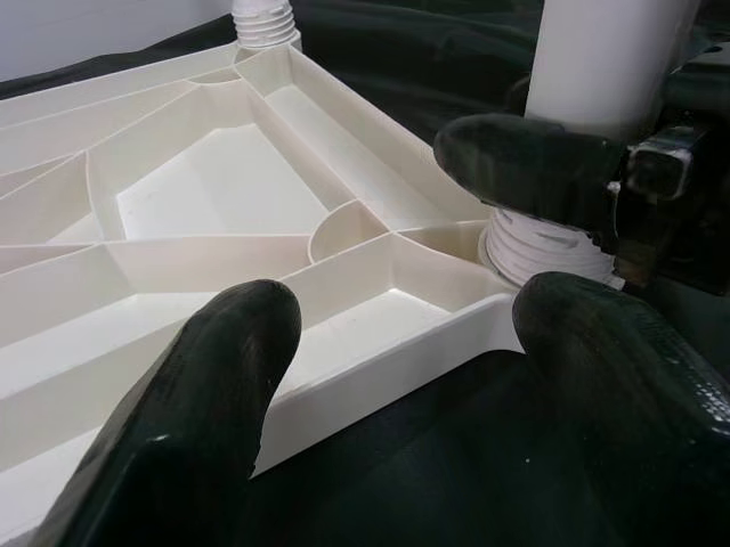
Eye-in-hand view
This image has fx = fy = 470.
In the comparison between pixel x=566, y=372 and pixel x=389, y=84, the closer to the camera is pixel x=566, y=372.
In the comparison between pixel x=156, y=206 and pixel x=454, y=45, the closer to the camera is pixel x=156, y=206.
In the comparison between pixel x=520, y=190 and pixel x=278, y=293, the closer to the camera is pixel x=278, y=293.
From the lens, pixel x=25, y=357 is about 8.4 in away.
The segment joining pixel x=278, y=293 and pixel x=156, y=206 has a length of 9.2 in.
